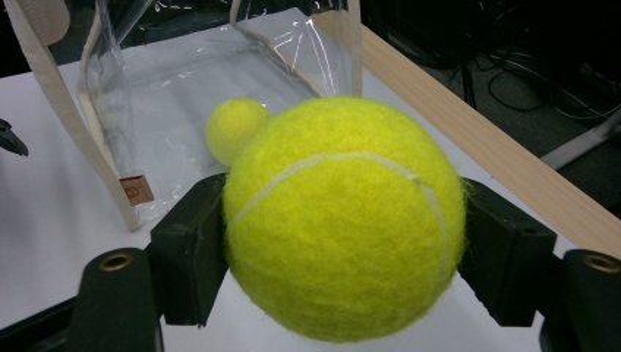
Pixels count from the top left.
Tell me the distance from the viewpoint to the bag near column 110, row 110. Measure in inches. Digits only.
13.5
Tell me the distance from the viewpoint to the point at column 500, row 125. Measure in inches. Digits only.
52.7
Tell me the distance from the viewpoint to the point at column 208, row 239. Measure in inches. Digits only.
2.8
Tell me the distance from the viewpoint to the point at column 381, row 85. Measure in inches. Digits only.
16.6
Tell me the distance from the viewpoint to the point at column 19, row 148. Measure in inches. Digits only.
9.1
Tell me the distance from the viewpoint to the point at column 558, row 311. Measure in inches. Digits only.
2.5
